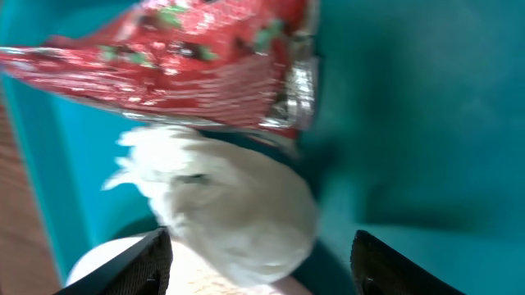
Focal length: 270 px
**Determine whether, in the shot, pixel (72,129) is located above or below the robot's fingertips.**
above

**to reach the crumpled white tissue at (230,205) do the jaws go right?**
nope

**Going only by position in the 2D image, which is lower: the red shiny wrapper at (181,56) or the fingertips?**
the fingertips

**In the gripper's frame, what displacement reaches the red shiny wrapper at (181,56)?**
left 3 centimetres / up 6 centimetres / forward 3 centimetres

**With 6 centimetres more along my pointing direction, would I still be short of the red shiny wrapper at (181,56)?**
nope

